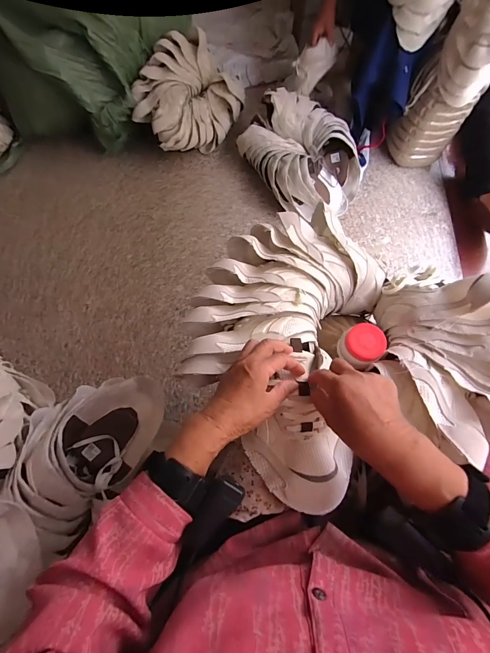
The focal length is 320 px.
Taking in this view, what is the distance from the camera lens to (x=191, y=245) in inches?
40.99

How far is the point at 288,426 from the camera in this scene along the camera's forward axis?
39.6 centimetres

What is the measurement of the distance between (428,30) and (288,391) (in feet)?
3.47

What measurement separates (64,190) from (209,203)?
52.8 cm

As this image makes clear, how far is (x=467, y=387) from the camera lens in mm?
389

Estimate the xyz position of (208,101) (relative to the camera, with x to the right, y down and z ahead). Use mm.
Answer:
(-127, -791, 1111)

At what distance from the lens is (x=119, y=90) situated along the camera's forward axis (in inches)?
40.98

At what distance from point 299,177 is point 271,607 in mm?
1003

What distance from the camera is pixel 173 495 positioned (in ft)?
0.99

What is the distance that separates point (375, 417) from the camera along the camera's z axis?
311 millimetres

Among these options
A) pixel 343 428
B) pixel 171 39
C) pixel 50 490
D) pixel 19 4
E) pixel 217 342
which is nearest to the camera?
pixel 343 428

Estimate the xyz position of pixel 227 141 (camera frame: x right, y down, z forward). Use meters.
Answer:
(-0.068, -0.723, 1.232)

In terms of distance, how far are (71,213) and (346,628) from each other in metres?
1.24

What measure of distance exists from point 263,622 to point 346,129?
3.981 feet

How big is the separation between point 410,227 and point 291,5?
1.19 metres

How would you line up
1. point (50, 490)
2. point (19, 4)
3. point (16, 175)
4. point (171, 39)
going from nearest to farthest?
point (50, 490)
point (19, 4)
point (171, 39)
point (16, 175)

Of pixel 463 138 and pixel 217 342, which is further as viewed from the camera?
pixel 463 138

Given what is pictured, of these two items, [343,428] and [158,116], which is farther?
[158,116]

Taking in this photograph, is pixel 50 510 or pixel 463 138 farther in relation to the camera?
pixel 463 138

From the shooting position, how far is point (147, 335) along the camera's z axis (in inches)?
36.11

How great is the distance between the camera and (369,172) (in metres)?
1.16

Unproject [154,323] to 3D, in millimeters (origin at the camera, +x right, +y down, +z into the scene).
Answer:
(-269, -9, 935)

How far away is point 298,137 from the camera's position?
106.0 centimetres
